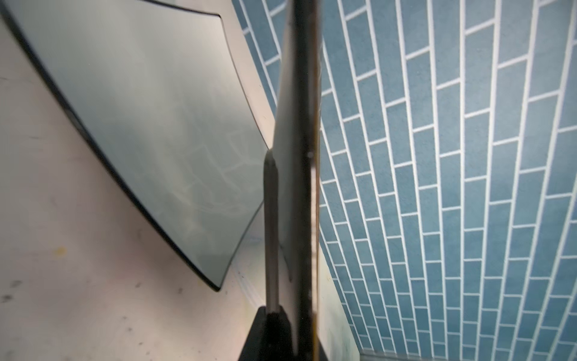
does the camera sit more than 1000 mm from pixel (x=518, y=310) No
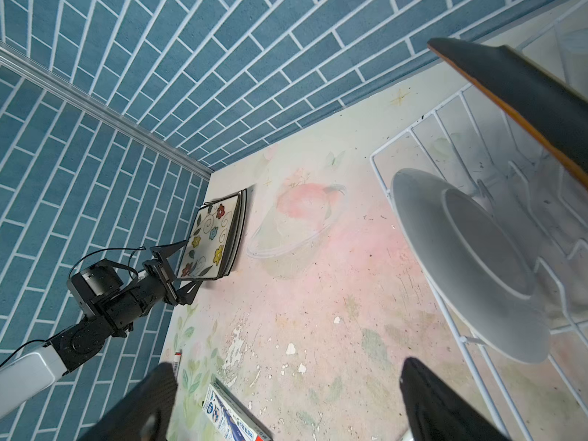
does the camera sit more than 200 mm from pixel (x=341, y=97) Yes
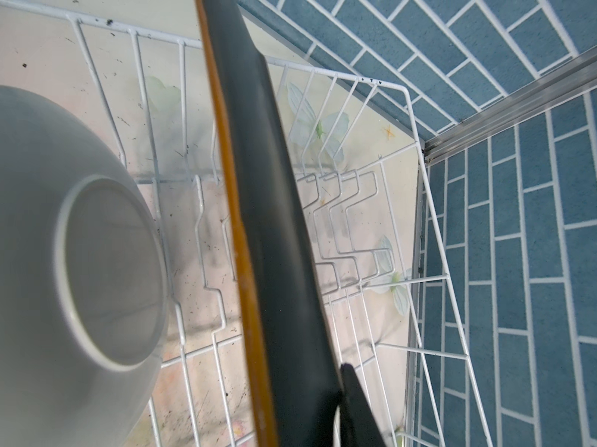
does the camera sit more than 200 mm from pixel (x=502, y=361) Yes
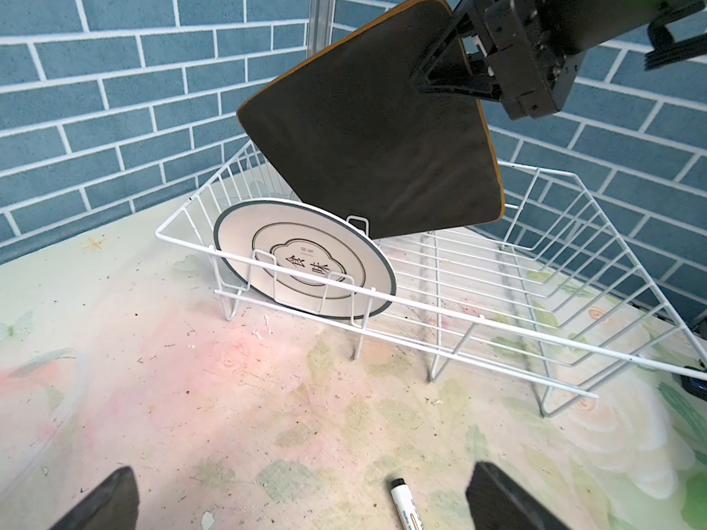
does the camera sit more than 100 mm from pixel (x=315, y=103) Yes
